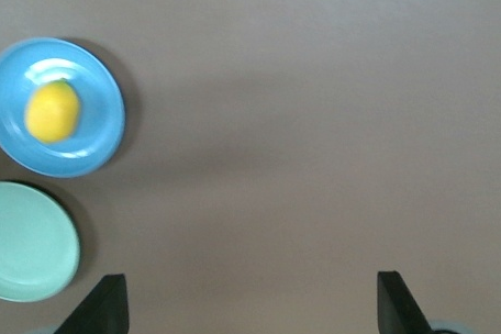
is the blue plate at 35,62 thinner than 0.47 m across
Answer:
yes
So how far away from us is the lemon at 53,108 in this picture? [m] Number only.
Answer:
0.548
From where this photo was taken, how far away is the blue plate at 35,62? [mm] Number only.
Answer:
594
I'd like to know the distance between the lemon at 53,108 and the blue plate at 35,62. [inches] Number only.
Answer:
3.8
